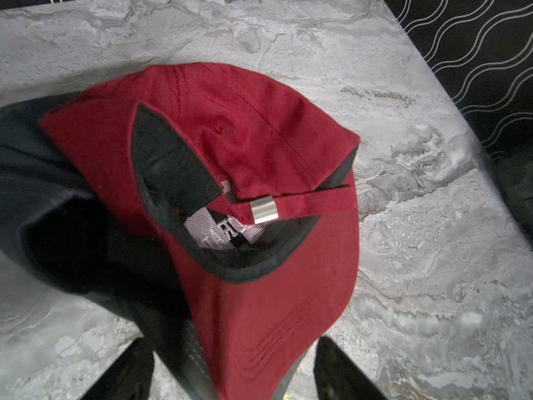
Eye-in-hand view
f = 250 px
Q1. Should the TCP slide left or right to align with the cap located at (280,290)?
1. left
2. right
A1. 2

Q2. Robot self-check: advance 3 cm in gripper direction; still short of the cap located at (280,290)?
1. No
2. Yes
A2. 2

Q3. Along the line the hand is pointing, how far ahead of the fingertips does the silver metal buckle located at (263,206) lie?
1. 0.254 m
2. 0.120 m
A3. 2

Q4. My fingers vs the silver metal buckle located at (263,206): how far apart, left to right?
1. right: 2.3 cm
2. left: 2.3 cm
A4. 1

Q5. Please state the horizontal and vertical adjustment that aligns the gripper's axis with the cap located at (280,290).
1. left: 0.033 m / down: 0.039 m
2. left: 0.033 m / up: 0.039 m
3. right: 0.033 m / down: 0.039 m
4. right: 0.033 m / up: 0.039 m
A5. 3

